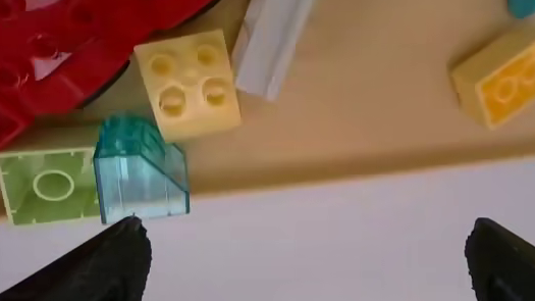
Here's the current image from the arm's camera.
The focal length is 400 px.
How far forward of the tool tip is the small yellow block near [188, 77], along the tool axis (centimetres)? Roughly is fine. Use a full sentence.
Projected onto the approach axis, the distance from the fingertips to the small yellow block near [188, 77] comes to 7 cm.
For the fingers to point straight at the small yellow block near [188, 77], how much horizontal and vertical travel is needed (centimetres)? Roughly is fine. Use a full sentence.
In the wrist camera view, aligning the jaws with the small yellow block near [188, 77] takes a move of 4 cm left and 1 cm up.
